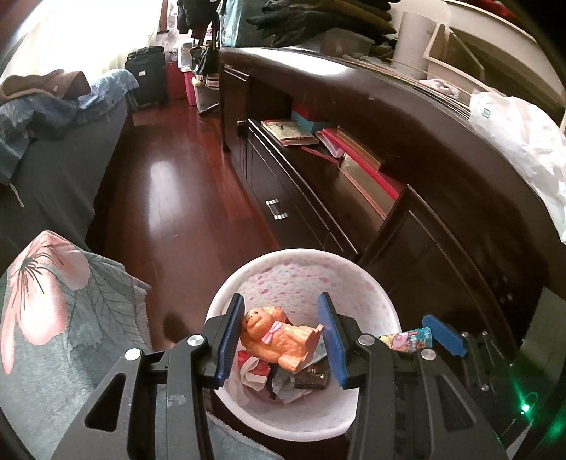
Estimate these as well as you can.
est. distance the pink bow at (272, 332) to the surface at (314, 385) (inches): 12
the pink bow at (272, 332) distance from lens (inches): 4
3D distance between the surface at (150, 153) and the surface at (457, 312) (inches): 64
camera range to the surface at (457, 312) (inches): 7
